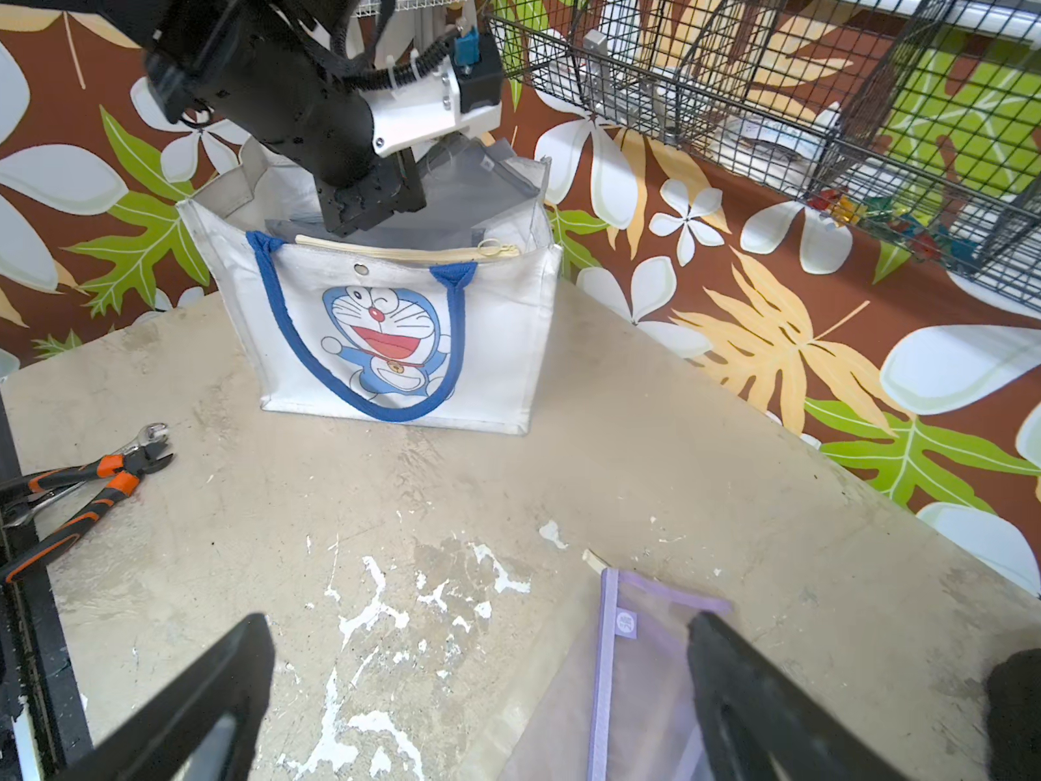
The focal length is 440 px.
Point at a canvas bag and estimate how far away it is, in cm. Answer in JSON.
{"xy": [378, 362], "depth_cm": 47.1}
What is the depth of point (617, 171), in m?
0.588
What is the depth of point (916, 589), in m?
0.434
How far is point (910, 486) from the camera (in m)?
0.493
